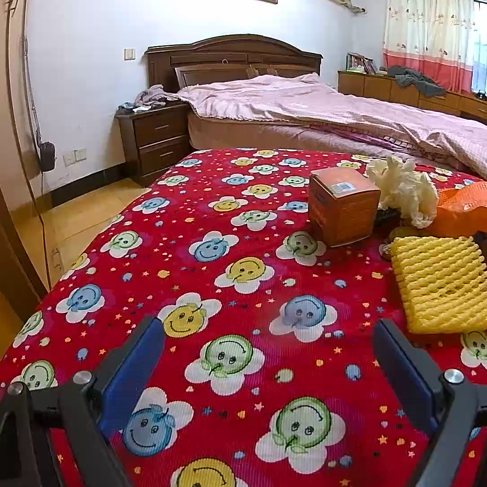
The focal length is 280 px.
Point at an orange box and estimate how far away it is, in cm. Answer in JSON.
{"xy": [343, 200], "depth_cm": 19.5}
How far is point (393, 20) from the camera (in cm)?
242.7
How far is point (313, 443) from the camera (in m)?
0.099
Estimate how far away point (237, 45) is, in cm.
195.6
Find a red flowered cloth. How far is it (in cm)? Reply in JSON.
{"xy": [268, 413], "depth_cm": 11.3}
